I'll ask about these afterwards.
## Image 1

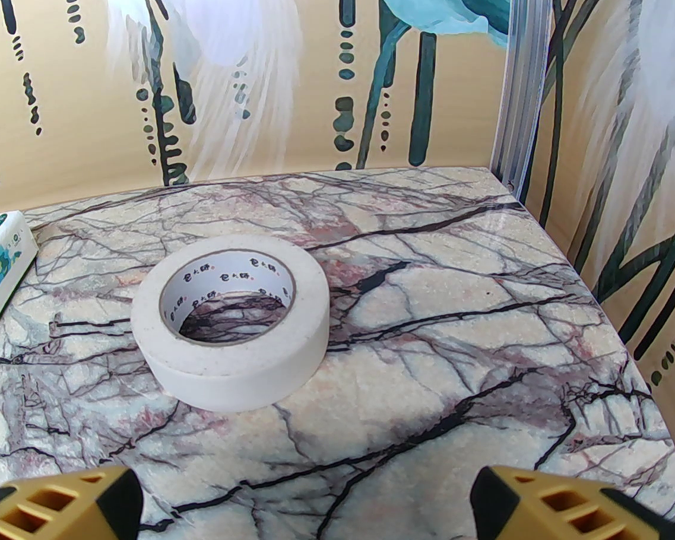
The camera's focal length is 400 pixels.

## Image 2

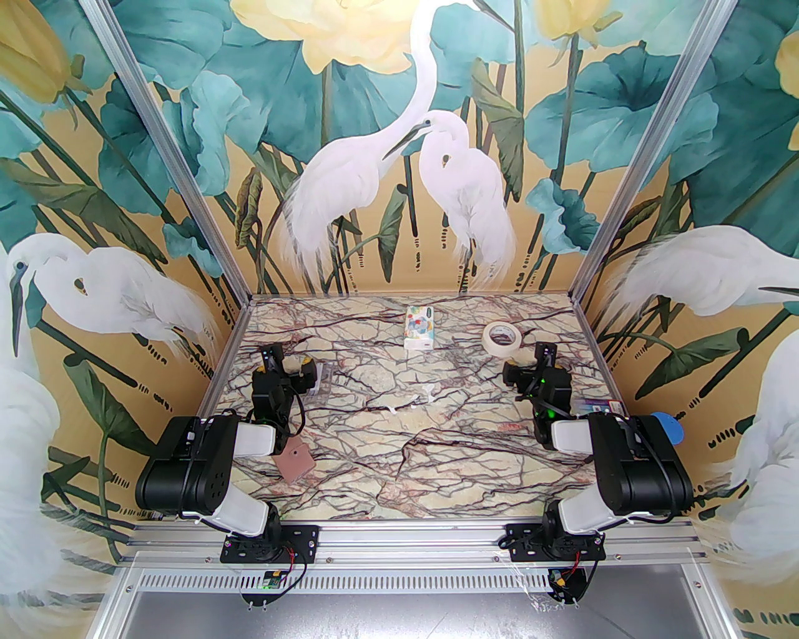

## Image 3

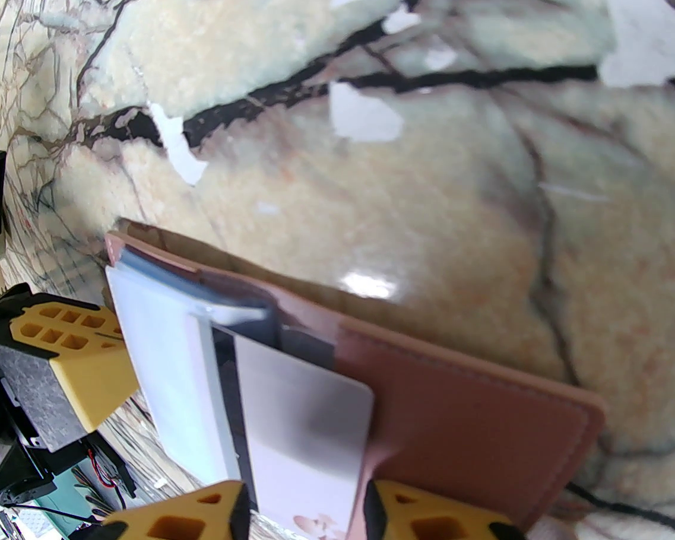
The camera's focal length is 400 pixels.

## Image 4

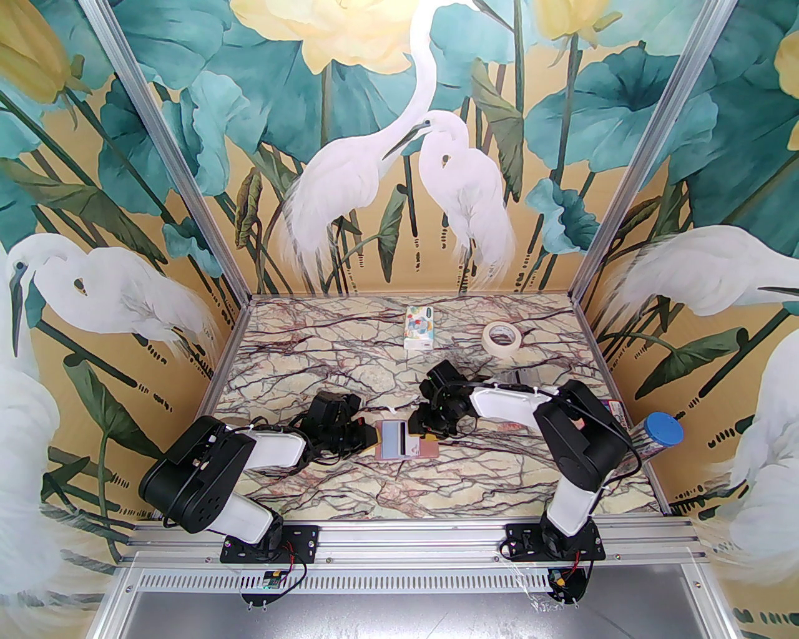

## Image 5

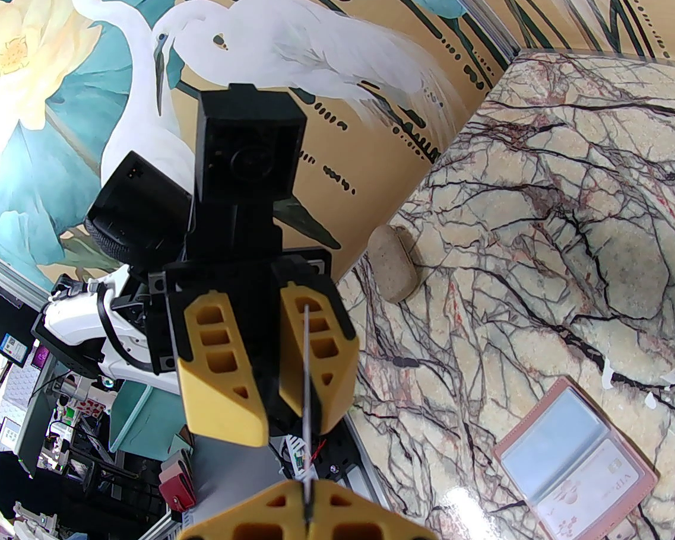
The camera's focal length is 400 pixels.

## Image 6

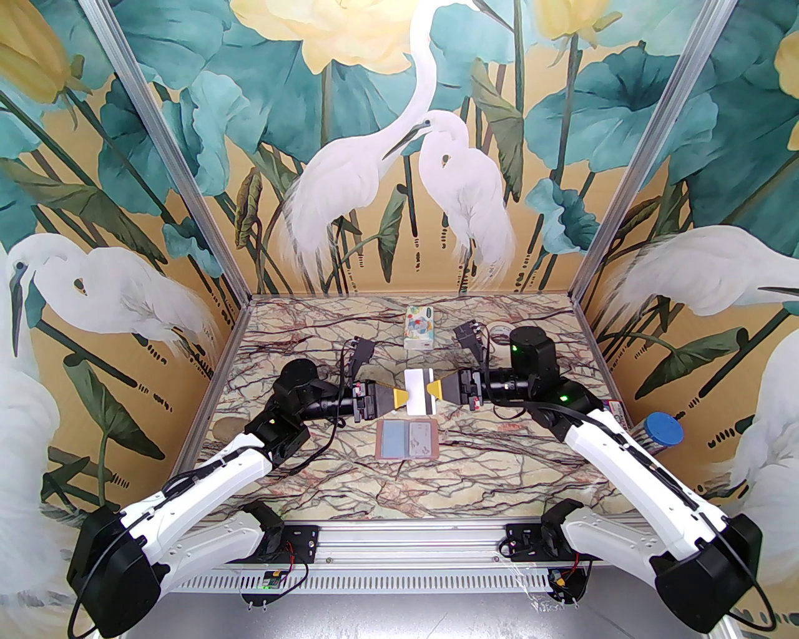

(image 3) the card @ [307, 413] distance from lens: 9.1 cm
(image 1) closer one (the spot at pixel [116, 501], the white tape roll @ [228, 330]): The spot at pixel [116, 501]
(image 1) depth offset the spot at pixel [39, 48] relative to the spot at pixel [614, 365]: 6.2 cm
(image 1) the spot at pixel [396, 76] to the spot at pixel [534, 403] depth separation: 18.3 cm
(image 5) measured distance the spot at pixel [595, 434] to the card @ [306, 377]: 28.8 cm
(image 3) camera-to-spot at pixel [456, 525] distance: 6.4 cm
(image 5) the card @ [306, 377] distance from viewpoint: 13.6 cm
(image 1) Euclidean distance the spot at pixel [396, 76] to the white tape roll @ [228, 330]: 31.4 cm
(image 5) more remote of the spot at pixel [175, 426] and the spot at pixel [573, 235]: The spot at pixel [175, 426]
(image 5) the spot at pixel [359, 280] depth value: 69.1 cm
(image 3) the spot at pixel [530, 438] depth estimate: 6.6 cm
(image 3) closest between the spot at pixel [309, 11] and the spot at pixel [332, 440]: The spot at pixel [309, 11]
